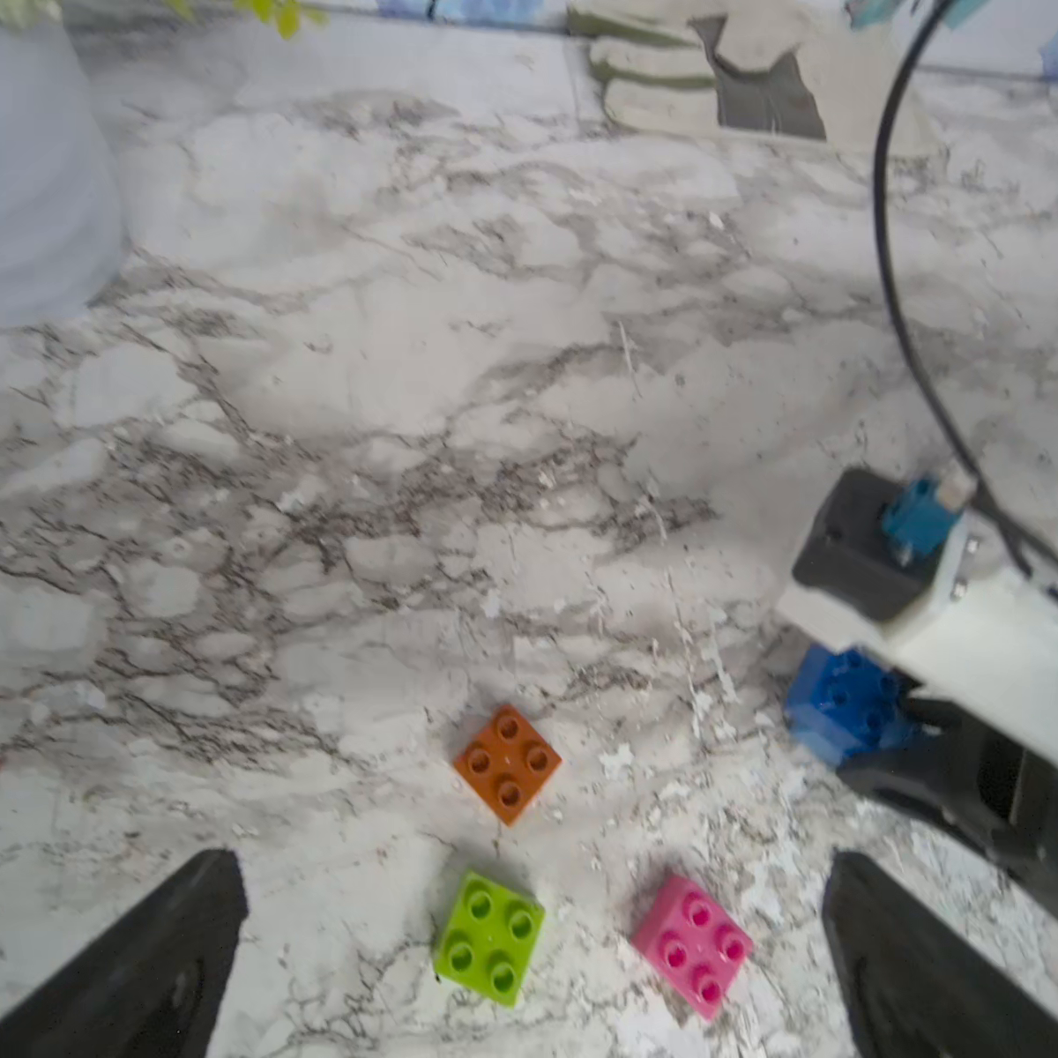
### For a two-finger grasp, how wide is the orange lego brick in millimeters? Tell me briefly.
A gripper closing on the orange lego brick needs an opening of about 30 mm.

